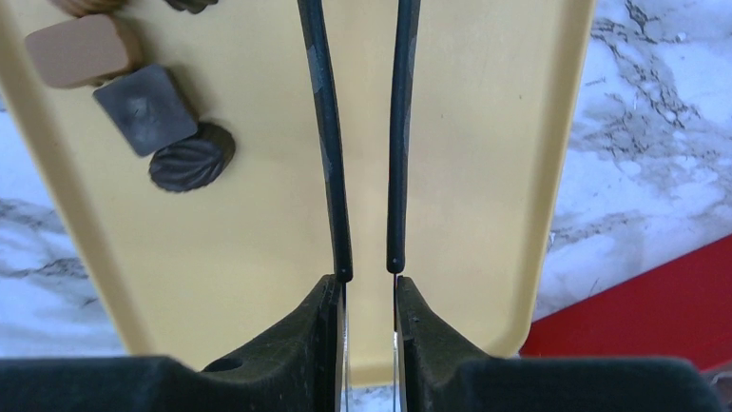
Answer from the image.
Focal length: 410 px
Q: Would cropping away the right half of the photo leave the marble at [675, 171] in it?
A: no
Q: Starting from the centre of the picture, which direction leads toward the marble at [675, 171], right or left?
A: right
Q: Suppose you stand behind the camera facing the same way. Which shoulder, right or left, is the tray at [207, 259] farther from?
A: right
